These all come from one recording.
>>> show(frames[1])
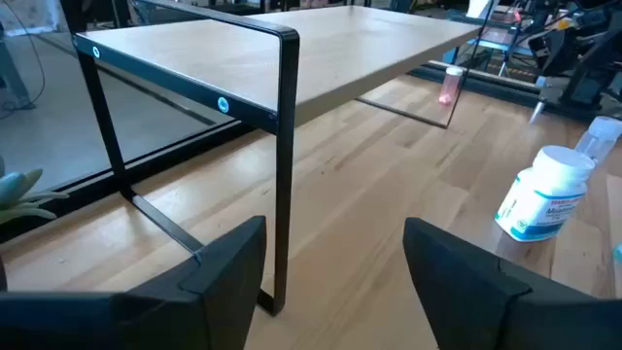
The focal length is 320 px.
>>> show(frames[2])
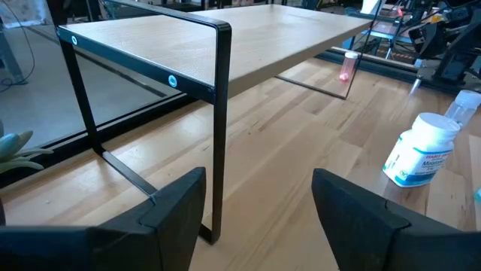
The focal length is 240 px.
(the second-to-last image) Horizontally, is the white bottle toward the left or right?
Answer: right
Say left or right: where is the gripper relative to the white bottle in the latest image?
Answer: left
